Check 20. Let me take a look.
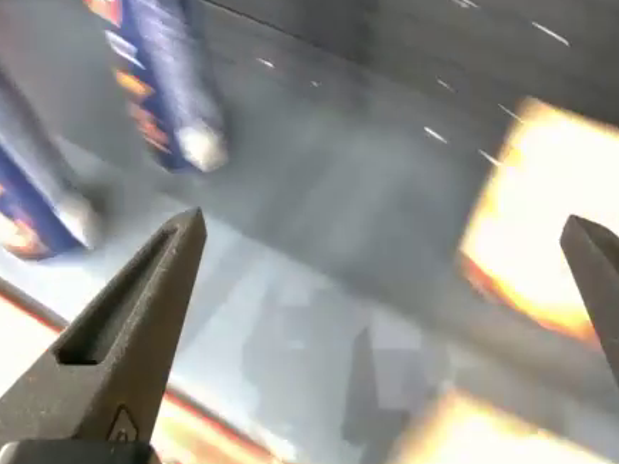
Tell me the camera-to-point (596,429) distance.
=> 11.4 inches
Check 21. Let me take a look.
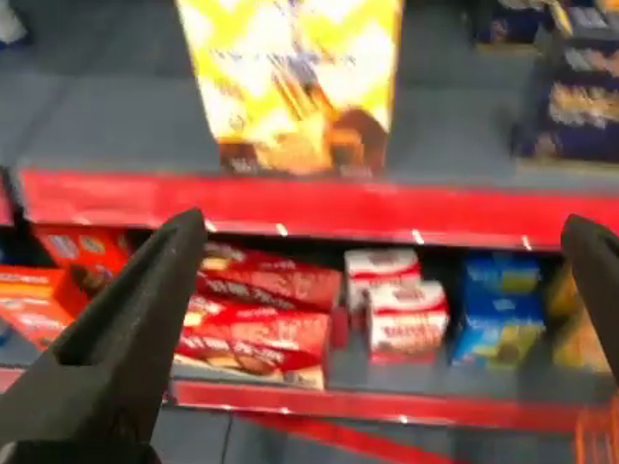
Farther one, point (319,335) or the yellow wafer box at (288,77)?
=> Point (319,335)
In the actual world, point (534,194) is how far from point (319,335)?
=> 13.0 inches
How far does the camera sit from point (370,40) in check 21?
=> 9.8 inches
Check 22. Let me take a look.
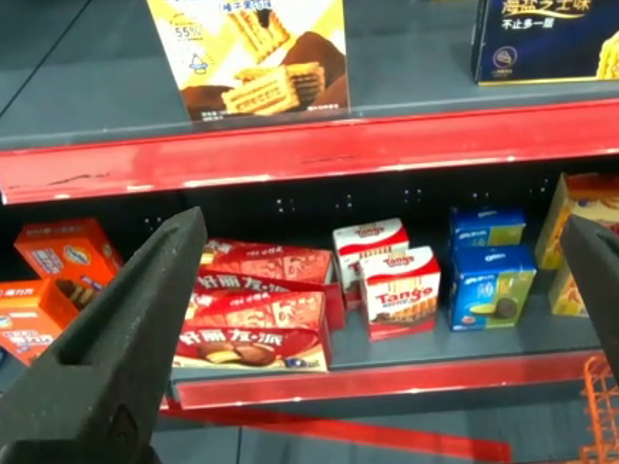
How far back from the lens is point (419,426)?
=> 36.3 inches
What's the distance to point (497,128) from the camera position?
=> 12.7 inches
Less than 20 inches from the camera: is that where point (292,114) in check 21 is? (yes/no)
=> Yes
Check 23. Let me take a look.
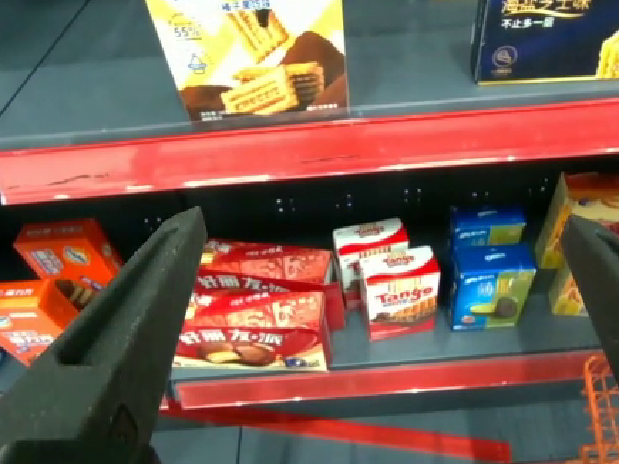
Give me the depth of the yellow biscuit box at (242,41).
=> 11.4 inches
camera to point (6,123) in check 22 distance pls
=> 15.1 inches
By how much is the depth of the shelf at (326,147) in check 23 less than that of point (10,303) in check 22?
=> 9.0 inches
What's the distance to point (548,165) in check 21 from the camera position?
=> 12.8 inches
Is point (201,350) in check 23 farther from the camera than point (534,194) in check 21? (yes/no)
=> Yes
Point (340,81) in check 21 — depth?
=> 10.5 inches
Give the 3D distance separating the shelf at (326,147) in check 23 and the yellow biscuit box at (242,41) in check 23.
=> 3.5 inches
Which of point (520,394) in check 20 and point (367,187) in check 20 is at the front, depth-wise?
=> Point (520,394) in check 20
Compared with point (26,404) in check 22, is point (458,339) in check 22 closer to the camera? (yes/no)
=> No
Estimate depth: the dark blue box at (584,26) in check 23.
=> 12.0 inches
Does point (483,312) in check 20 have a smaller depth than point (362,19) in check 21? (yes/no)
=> No
